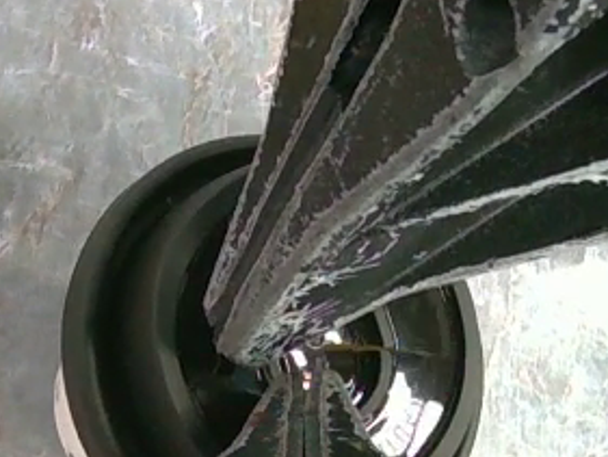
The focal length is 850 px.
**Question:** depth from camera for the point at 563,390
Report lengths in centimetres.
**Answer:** 33.5 cm

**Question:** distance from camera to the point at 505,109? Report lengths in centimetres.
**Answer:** 10.9 cm

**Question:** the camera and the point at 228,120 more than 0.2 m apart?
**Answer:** Yes

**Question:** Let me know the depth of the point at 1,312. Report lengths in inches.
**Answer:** 9.9 in

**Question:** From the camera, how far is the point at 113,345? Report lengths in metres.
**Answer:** 0.148 m

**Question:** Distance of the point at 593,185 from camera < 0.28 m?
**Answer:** Yes

